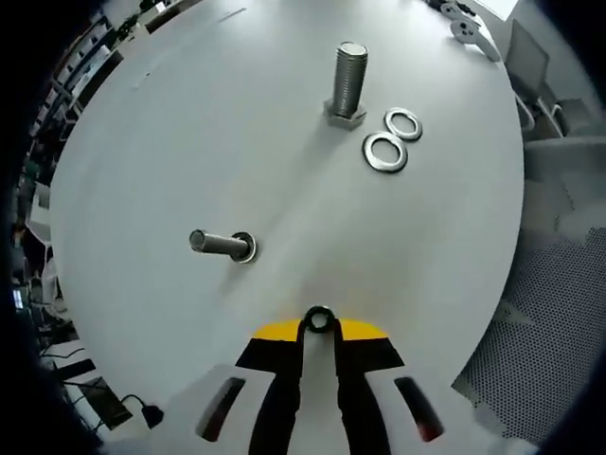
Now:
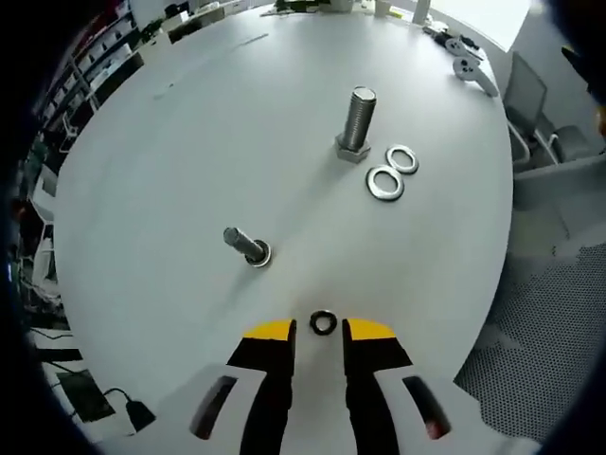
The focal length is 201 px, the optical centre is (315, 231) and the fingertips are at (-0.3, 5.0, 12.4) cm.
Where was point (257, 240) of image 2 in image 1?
[238, 233]
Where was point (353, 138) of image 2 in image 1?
[344, 102]
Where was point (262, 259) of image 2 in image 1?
[247, 253]
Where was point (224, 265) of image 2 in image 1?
[211, 264]
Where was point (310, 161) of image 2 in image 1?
[299, 133]
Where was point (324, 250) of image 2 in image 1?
[317, 236]
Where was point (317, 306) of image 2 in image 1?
[314, 301]
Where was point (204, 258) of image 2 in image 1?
[190, 258]
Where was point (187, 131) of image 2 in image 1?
[168, 120]
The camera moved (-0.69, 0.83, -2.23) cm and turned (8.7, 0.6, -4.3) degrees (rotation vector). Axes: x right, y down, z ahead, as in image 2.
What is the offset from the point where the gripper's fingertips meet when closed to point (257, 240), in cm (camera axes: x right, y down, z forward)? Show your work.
In image 1: (238, 233)
Lens distortion: small
Without the rotation = (238, 233) rotated by (-8.7, -0.6, 4.3) degrees = (234, 258)
Shift in x = 234 − 257 = -23 px
Pixels from centre = 234 − 315 = -81 px
Depth = (focal length × move right − pixels from centre × move ahead) / shift = (201 × (-0.69) − (-81) × (-2.23)) / (-23) = (-138.69 − 180.63) / (-23) = -319.32 / (-23) = 13.9 cm
Right of the camera ≈ -4.2 cm
Down from the camera ≈ 0.6 cm
Offset = (right, down, depth) − fingertips = (-4.2, 0.6, 13.9) − (-0.3, 5.0, 12.4) = (-3.9, -4.4, 1.5) cm
Would the fingertips close on that exact spot? no
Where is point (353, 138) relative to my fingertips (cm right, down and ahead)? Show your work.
In image 1: (344, 102)
Lens distortion: too large to triangulate
Estimated depth ≈ 15.1 cm
Right of the camera ≈ 3.1 cm
Down from the camera ≈ -7.6 cm
Offset = (right, down, depth) − fingertips = (3.1, -7.6, 15.1) − (-0.3, 5.0, 12.4) = (3.4, -12.6, 2.7) cm
Would the fingertips close on that exact spot? no
